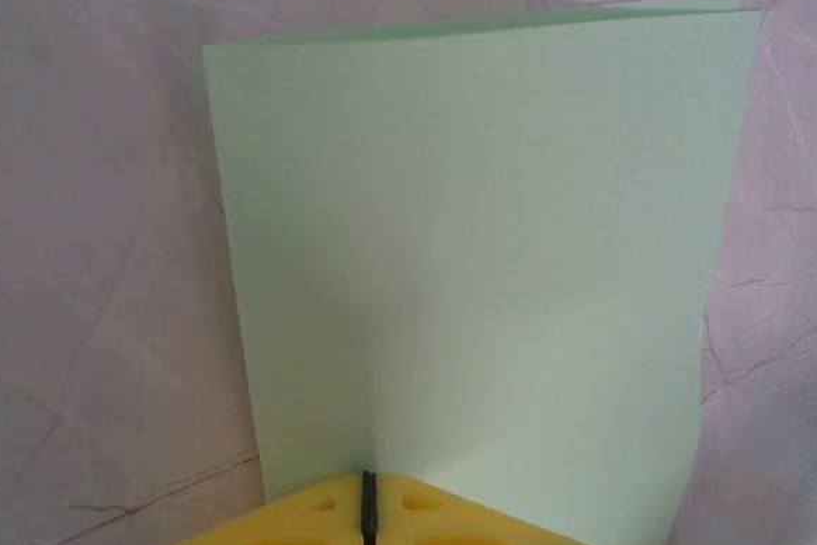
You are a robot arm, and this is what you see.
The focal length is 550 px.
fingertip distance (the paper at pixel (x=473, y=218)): 0.050m
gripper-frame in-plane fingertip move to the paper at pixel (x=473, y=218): right: 0.016m; up: 0.046m
